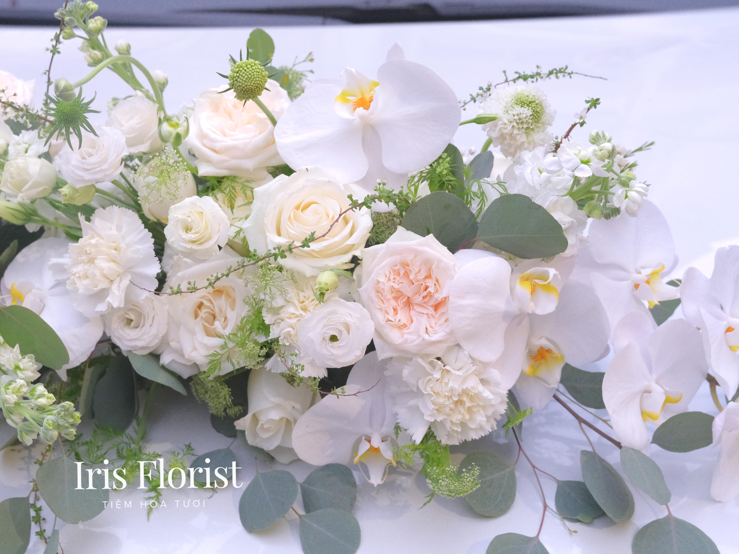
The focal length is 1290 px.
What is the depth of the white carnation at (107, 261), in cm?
80.0
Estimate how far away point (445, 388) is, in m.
0.81
